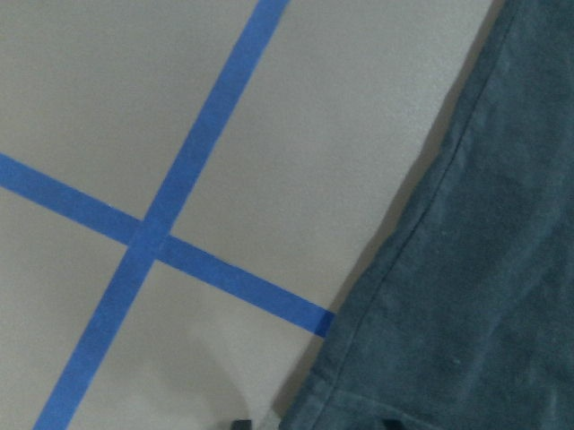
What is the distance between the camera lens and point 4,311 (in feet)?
0.463

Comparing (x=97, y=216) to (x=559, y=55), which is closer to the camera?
(x=97, y=216)

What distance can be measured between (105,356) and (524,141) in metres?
0.176

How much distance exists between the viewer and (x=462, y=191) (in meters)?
0.160

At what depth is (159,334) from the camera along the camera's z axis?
0.485 ft

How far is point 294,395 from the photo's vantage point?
15.5 cm

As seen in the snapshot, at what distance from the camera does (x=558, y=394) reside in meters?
0.166

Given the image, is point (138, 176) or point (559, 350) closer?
point (138, 176)

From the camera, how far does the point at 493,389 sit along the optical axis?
16.3cm

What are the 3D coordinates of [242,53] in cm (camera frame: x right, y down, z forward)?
(-1.6, -5.9, 15.1)

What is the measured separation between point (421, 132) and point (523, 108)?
0.043 metres

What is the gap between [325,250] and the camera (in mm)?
156

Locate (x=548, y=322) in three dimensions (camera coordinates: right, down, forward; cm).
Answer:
(10.4, 4.2, 16.6)

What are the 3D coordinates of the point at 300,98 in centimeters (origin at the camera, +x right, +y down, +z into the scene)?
(0.5, -4.4, 15.4)

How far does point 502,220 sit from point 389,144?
5.4cm

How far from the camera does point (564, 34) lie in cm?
16.7

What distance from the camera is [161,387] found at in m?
0.148

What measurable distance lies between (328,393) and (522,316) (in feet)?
0.270

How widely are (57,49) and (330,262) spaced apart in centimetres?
12.1

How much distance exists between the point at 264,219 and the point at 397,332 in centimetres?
6.6
